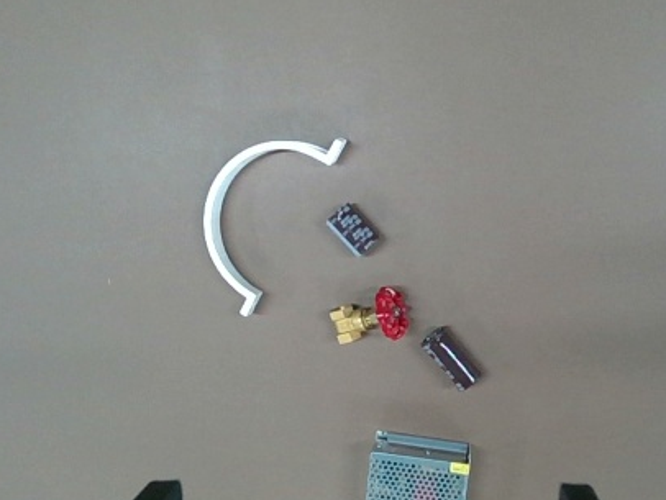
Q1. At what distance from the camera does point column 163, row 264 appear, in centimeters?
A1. ~68.4 centimeters

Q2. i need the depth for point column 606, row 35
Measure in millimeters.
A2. ~570 millimeters

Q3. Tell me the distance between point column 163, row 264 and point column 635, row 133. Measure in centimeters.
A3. ~48.8 centimeters

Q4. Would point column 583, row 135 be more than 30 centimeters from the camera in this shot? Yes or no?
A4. yes

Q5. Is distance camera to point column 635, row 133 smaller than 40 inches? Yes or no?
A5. yes

